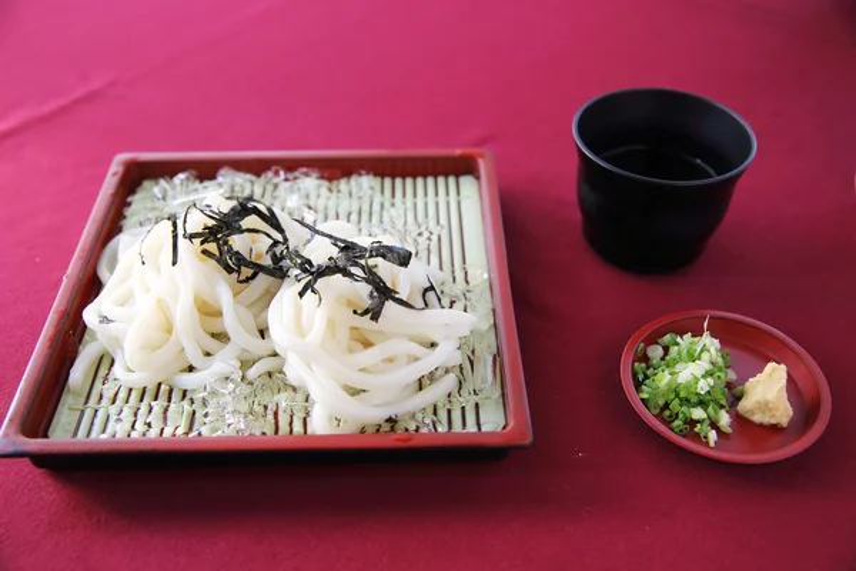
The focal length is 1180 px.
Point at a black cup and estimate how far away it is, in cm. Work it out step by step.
Pixel: (656, 174)
Opposite edges: (615, 264), (692, 94)
Span in pixels = sqrt((692 - 615)**2 + (264 - 94)**2) = 187 px
Real span ~ 9.1 cm
Depth = focal length * real span / span in pixels = 1180 * 9.1 / 187 = 57.4 cm
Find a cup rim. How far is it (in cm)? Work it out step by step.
Pixel: (664, 180)
Opposite edges: (574, 126), (756, 150)
Span in pixels = sqrt((756 - 574)**2 + (150 - 126)**2) = 184 px
Real span ~ 8.3 cm
Depth = focal length * real span / span in pixels = 1180 * 8.3 / 184 = 53.2 cm
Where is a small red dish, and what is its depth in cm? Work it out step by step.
Pixel: (746, 366)
Opposite edges: (634, 334), (825, 427)
Span in pixels = sqrt((825 - 634)**2 + (427 - 334)**2) = 212 px
Real span ~ 9.3 cm
Depth = focal length * real span / span in pixels = 1180 * 9.3 / 212 = 51.8 cm
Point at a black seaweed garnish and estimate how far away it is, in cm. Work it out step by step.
Pixel: (293, 259)
Opposite edges: (184, 224), (435, 290)
Span in pixels = sqrt((435 - 184)**2 + (290 - 224)**2) = 260 px
Real span ~ 11.6 cm
Depth = focal length * real span / span in pixels = 1180 * 11.6 / 260 = 52.6 cm
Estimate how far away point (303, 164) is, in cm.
63.0
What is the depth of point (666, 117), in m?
0.591
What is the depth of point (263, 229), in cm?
55.0
